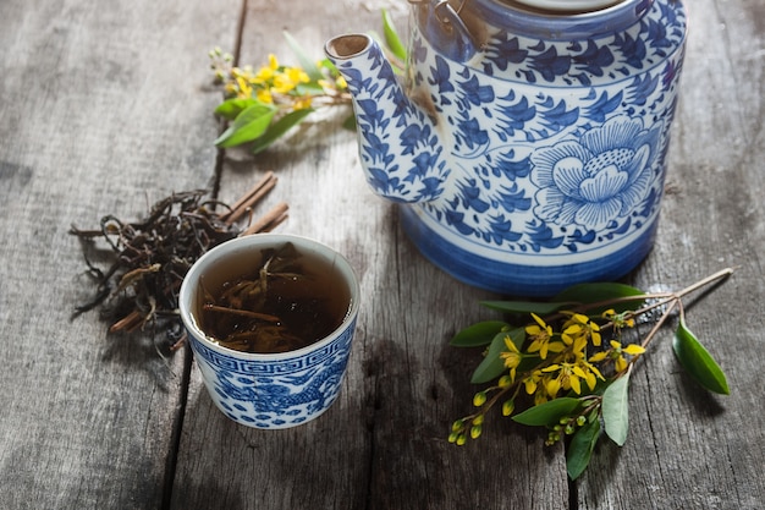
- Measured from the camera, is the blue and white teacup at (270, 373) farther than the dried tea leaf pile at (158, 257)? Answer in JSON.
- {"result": false}
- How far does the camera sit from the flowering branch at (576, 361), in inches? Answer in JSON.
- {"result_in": 24.6}
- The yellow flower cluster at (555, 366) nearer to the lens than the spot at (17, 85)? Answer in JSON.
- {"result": true}
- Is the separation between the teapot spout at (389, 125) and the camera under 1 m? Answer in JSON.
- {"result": true}
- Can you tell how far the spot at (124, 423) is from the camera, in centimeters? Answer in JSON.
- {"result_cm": 62.2}
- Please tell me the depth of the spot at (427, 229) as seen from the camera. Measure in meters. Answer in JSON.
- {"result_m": 0.680}
